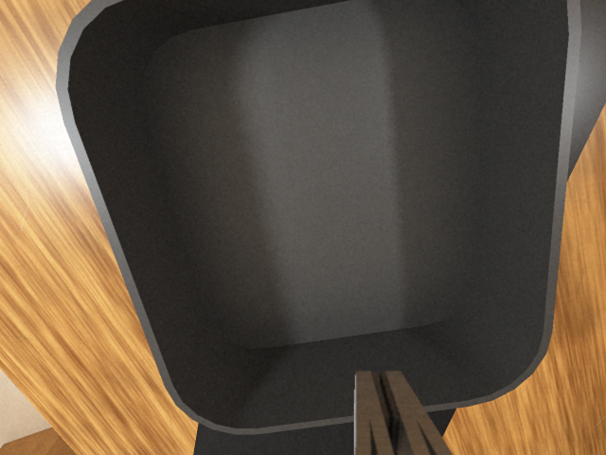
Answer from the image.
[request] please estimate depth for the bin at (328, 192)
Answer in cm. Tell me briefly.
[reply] From where the picture was taken, the bin at (328, 192) is about 25.7 cm away.
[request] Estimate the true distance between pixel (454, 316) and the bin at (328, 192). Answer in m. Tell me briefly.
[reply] The Euclidean distance from pixel (454, 316) to the bin at (328, 192) measures 0.150 m.
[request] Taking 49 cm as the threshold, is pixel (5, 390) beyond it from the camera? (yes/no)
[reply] yes
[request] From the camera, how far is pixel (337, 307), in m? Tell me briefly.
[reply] The range from the camera to pixel (337, 307) is 0.290 m.
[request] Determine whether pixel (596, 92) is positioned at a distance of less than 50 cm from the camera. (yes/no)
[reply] yes
